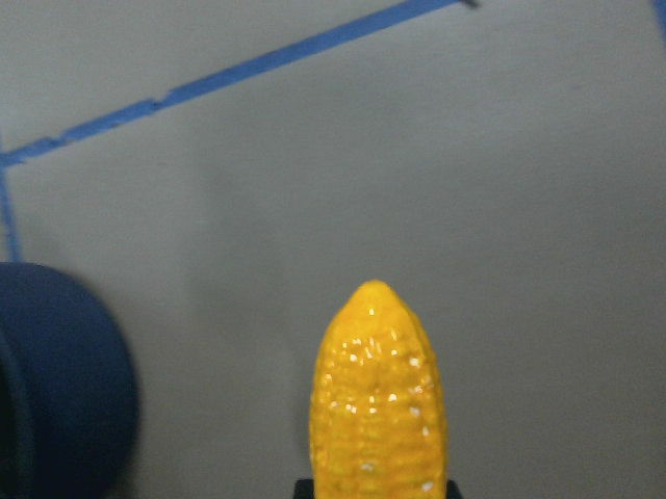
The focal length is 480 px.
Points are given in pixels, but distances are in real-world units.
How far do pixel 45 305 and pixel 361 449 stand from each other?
22.0 centimetres

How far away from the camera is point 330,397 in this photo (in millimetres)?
118

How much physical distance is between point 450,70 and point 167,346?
0.224 metres

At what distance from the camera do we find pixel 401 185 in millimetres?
255

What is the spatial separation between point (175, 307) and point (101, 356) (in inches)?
1.88

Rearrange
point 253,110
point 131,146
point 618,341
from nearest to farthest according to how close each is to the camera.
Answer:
point 618,341, point 253,110, point 131,146

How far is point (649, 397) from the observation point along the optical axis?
0.222m

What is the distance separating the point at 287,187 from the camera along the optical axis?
0.271 meters

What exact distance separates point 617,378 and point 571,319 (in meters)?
0.034

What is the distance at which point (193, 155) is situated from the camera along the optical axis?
28.7 centimetres

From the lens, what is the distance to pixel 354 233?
261 mm

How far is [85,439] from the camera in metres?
0.251

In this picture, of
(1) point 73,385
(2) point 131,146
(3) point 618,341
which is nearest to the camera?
(3) point 618,341

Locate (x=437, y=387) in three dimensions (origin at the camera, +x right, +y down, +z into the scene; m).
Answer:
(0.026, 0.035, 0.120)

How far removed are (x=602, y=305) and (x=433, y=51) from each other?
152mm

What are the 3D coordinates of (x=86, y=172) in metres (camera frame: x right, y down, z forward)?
(-0.157, -0.048, 0.306)

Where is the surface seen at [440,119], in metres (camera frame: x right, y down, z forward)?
(0.055, -0.067, 0.250)

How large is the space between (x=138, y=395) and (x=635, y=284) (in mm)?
279

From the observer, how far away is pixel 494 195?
0.242 m

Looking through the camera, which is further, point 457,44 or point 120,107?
point 120,107

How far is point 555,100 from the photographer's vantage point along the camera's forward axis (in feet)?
0.774

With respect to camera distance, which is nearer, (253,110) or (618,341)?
(618,341)

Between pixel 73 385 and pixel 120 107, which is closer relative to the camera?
pixel 73 385
